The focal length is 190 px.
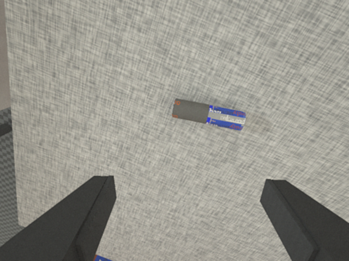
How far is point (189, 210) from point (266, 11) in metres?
0.230

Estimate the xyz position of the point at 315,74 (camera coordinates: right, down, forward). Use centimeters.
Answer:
(11.7, -4.7, 15.7)

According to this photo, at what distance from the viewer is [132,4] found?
0.507 feet

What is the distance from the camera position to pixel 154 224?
0.904 ft

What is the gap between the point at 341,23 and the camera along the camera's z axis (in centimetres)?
13.9

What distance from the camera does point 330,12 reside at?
13.8cm

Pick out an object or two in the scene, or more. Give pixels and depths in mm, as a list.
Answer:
- battery (208, 114): 168 mm

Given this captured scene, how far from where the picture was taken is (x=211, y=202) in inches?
9.40

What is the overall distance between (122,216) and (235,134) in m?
0.204

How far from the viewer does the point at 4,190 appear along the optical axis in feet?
5.955

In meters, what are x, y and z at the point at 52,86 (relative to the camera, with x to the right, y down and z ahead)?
(-0.129, -0.047, 0.200)

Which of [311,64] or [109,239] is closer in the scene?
[311,64]

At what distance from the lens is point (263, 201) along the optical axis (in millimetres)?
86

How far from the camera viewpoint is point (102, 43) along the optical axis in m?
0.172

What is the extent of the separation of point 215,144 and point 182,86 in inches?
2.78

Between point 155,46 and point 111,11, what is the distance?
4.6 centimetres

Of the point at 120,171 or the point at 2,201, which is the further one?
the point at 2,201

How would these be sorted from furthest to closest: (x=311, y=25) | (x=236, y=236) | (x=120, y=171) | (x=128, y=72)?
(x=236, y=236)
(x=120, y=171)
(x=128, y=72)
(x=311, y=25)
